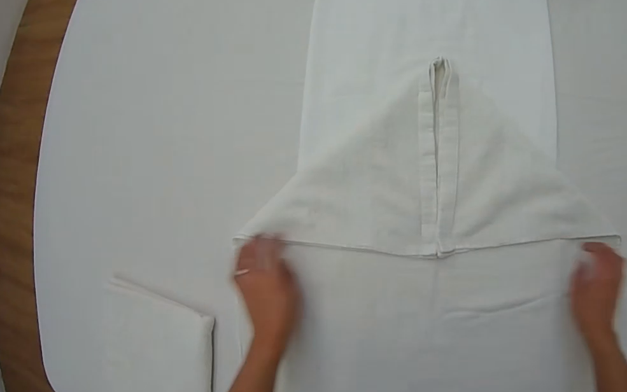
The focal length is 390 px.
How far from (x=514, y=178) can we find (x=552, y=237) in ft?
0.37

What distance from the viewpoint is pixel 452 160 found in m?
0.57

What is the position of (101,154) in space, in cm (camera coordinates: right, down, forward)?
(-41.4, -6.5, 67.5)

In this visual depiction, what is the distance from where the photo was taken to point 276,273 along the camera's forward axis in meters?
0.55

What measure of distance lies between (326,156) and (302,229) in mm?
117

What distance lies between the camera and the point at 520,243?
1.746 feet

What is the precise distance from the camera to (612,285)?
0.43 m

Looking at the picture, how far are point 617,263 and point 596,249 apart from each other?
0.04 meters

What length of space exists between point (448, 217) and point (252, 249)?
0.29 metres

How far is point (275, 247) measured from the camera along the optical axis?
564mm

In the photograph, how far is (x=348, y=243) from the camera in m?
0.59

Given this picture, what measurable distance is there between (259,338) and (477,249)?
345 mm

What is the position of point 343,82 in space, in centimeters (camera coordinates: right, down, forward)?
(4.6, -18.0, 60.4)

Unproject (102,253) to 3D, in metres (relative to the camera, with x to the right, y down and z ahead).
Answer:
(-0.410, 0.119, 0.672)

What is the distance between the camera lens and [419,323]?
1.870 feet

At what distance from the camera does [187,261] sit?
0.64 m

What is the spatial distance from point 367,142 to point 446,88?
14.8 centimetres

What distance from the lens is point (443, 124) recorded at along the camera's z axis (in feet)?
1.87
